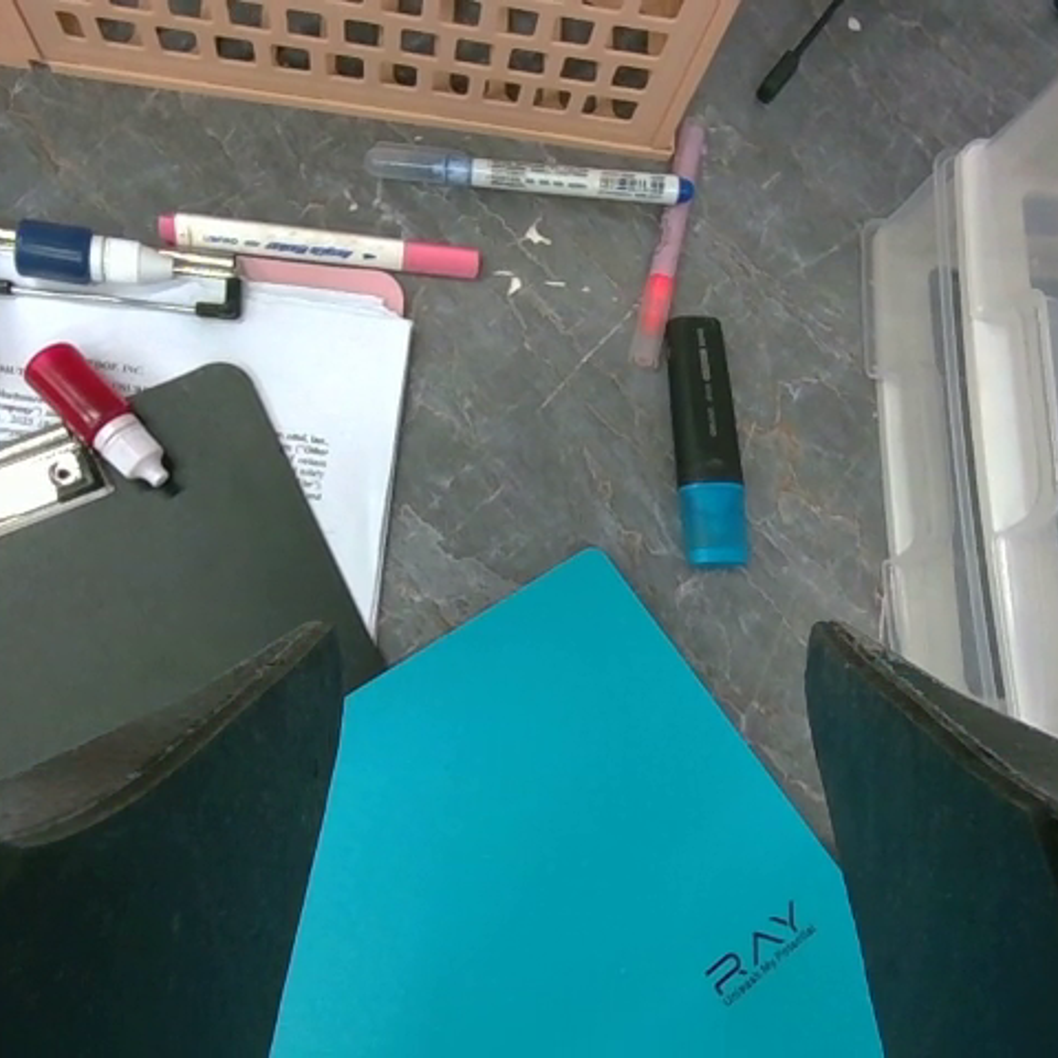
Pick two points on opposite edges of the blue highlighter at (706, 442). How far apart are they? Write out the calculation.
Real size ≈ 10.5 cm
Endpoints: (695, 318), (717, 566)
Size in the image = √((717 − 695)² + (566 − 318)²) = 249 px
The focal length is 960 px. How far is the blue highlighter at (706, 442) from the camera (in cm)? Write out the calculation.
Depth = focal length × real size ÷ size in the image = 960 × 10.5 ÷ 249 = 40.5 cm
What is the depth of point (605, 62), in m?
0.364
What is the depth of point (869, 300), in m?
0.428
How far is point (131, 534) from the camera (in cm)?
34.0
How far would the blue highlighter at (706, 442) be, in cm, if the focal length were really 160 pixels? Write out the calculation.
Depth = focal length × real size ÷ size in the image = 160 × 10.5 ÷ 249 = 6.7 cm
